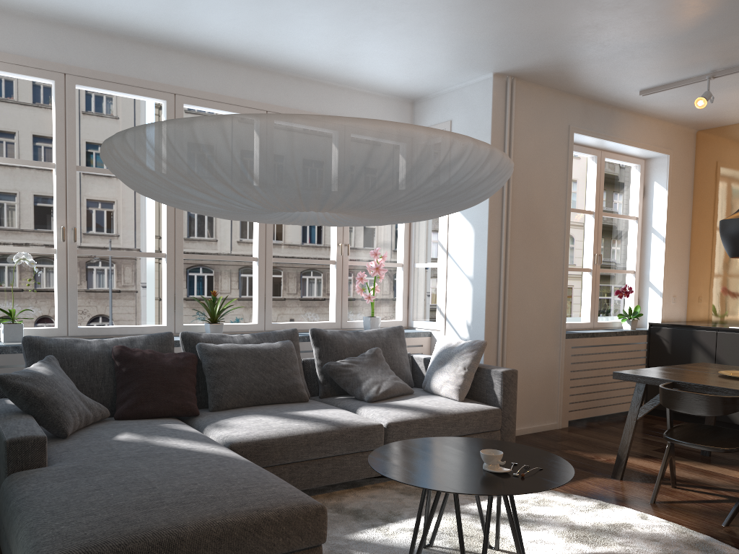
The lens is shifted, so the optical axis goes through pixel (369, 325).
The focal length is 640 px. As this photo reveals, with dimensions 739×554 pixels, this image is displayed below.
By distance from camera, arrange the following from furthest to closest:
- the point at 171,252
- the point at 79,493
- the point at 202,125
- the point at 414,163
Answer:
the point at 171,252
the point at 79,493
the point at 414,163
the point at 202,125

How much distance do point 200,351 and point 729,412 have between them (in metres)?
2.94

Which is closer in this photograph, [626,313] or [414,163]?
[414,163]

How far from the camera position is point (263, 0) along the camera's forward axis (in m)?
3.60

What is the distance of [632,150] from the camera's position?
5.93 meters

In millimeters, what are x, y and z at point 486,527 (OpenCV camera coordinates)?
(458, 792, 2491)

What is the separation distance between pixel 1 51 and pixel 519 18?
10.1 feet

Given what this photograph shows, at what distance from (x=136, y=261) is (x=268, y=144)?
5659cm

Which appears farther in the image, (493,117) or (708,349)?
(708,349)

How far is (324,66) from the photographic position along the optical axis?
4.69m

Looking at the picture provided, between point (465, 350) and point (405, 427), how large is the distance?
869 millimetres

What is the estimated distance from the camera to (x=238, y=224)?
5337 cm

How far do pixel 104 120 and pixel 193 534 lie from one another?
2308 inches

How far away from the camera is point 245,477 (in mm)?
2513

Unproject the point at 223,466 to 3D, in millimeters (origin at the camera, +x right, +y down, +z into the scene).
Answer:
(-605, 586, 2644)

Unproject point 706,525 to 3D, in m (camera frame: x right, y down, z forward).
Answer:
(1.74, 1.03, 3.28)

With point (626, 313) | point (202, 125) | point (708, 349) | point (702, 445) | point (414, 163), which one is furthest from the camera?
point (626, 313)

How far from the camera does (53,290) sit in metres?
53.4

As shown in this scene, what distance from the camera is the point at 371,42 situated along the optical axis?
421cm

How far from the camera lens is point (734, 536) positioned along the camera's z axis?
3146mm

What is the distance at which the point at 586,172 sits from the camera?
49410mm

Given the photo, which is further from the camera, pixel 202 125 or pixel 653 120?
pixel 653 120

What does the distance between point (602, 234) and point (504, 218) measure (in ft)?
159
